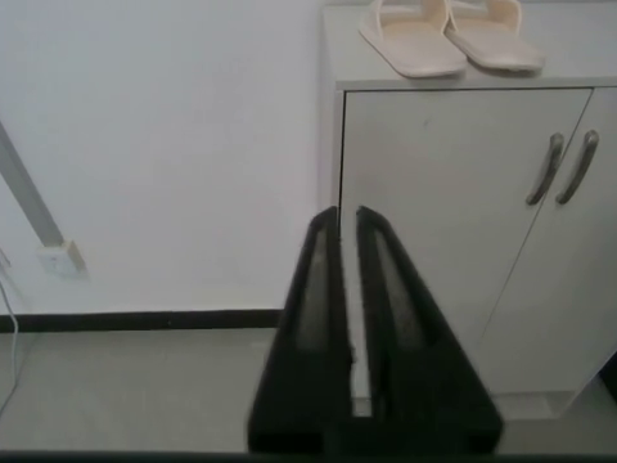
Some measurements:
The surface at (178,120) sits 74 centimetres from the camera.
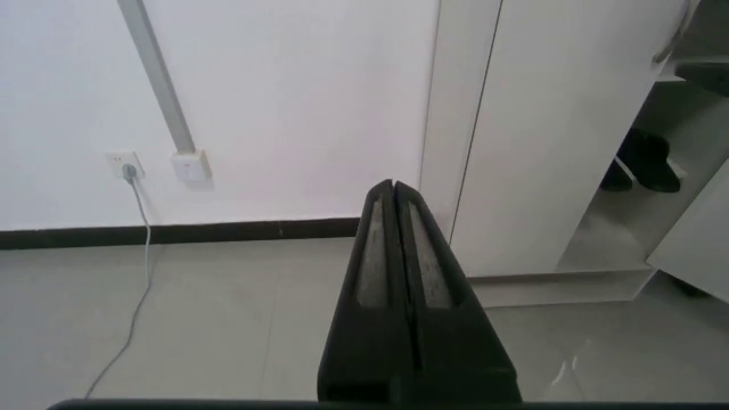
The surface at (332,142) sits 91 centimetres from the camera.
